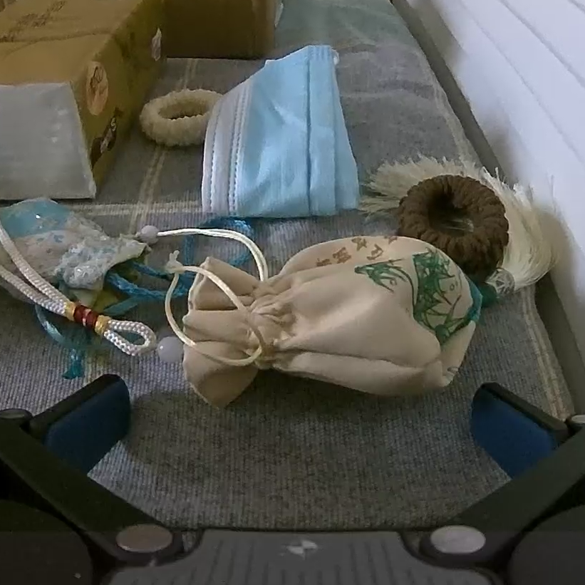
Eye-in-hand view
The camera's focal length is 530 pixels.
Question: Which piece, left or right, would the beige drawstring pouch land in if the picture were sliced top to bottom at a point between the beige drawstring pouch and the blue face mask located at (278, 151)?
Answer: right

Question: To make the beige drawstring pouch's bounding box enclose the blue face mask as well, do you extend it on the left or right side?
Answer: left

Question: Scanning the photo from its right edge to its left, does the centre come after or before the dark brown hair scrunchie?
Answer: after

Question: If you covered the half of the photo that doesn't show the dark brown hair scrunchie, which half would stay visible, right or left?
Answer: right

